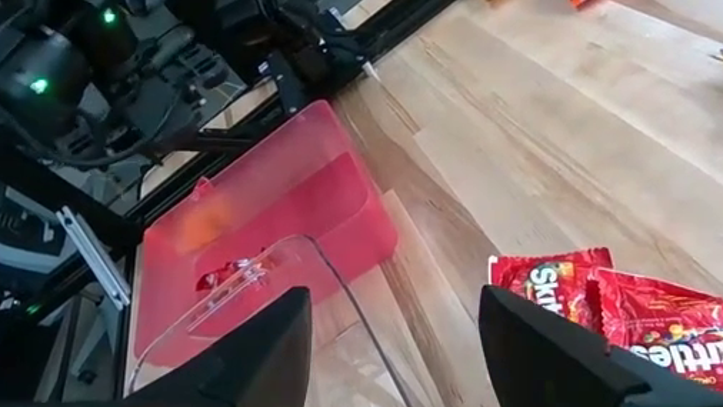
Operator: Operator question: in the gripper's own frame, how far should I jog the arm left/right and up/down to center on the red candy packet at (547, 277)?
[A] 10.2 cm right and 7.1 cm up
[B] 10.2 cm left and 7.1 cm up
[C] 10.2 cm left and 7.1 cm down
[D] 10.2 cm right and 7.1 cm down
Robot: D
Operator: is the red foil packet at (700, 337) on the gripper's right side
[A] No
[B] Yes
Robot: B
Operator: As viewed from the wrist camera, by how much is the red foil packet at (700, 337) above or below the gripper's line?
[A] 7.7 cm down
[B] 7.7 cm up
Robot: A
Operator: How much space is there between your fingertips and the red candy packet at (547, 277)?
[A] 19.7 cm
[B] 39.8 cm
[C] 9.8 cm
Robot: A
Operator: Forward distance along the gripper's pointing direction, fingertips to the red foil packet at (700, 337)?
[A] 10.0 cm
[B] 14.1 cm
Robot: A
